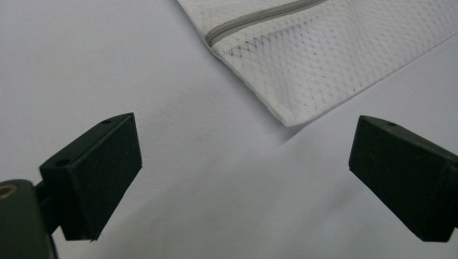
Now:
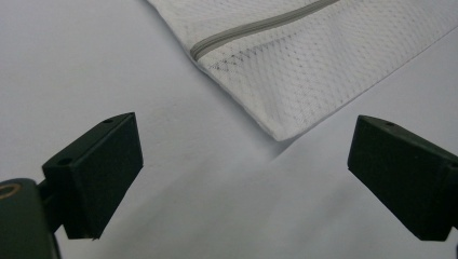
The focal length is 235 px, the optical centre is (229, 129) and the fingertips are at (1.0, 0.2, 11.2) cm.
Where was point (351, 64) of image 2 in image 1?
[367, 52]
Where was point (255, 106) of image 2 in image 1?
[266, 92]
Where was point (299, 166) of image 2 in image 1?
[307, 152]
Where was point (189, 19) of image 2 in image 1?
[205, 4]
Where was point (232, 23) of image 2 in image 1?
[248, 9]
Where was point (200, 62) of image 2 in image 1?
[214, 47]
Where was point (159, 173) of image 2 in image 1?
[172, 153]
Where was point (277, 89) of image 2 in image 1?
[289, 76]
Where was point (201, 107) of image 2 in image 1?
[214, 92]
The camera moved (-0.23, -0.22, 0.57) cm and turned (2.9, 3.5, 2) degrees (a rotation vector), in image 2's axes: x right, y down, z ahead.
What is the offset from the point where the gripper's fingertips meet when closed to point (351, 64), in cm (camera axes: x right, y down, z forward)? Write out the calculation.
Match in image 1: (367, 52)
Lens distortion: small
Corrected for the turn = (367, 52) rotated by (-2.9, -3.5, -2) degrees = (344, 63)
Parallax in x = 344 - 351 = -7 px, too small to triangulate
Estimated depth ≈ 17.9 cm
Right of the camera = (x - centre x) × depth / focal length = (351 - 229) × 17.9 / 235 = 9.3 cm
Down from the camera = (y - centre y) × depth / focal length = (64 - 129) × 17.9 / 235 = -5.0 cm
From the fingertips = (right, down, depth) - fingertips = (9.3, -5.0, 17.9) - (1.0, 0.2, 11.2) = (8.3, -5.2, 6.7) cm
If I closed now, would that point be between the fingertips? no
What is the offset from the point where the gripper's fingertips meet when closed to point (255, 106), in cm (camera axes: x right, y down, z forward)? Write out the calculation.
Match in image 1: (266, 92)
Lens distortion: small
Corrected for the turn = (266, 92) rotated by (-2.9, -3.5, -2) degrees = (250, 103)
Parallax in x = 250 - 255 = -5 px, too small to triangulate
Estimated depth ≈ 15.4 cm
Right of the camera = (x - centre x) × depth / focal length = (255 - 229) × 15.4 / 235 = 1.7 cm
Down from the camera = (y - centre y) × depth / focal length = (106 - 129) × 15.4 / 235 = -1.5 cm
From the fingertips = (right, down, depth) - fingertips = (1.7, -1.5, 15.4) - (1.0, 0.2, 11.2) = (0.7, -1.7, 4.2) cm
If I closed now, would that point be between the fingertips? no
